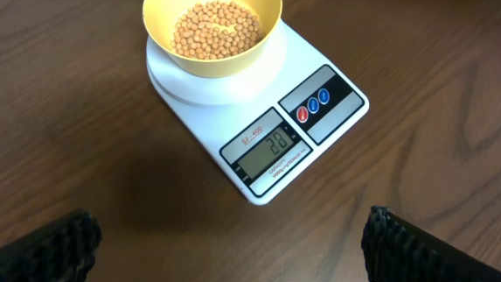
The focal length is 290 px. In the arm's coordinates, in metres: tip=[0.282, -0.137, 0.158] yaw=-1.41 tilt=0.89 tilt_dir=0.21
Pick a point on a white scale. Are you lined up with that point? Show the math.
White scale: pixel (267, 115)
Going straight down, the gripper lands at: (242, 246)
Gap right in the image ≈ 0.024 m
Gap up in the image ≈ 0.113 m
Image right, in the arm's axes = (cos(yaw), sin(yaw)) = (cos(-1.41), sin(-1.41)) = (0.160, -0.987)
Image up, in the arm's axes = (-sin(yaw), cos(yaw)) = (0.987, 0.160)
Move = gap right × image right + gap up × image up = 0.024 × (0.160, -0.987) + 0.113 × (0.987, 0.160) = (0.115, -0.006) m
New position = tip + move = (0.282, -0.137) + (0.115, -0.006) = (0.397, -0.143) m
Length of the move = √(0.115² + (-0.006)²) = 0.115 m
Lined up (within 0.02 m)? 0.115 ≥ 0.02, so no
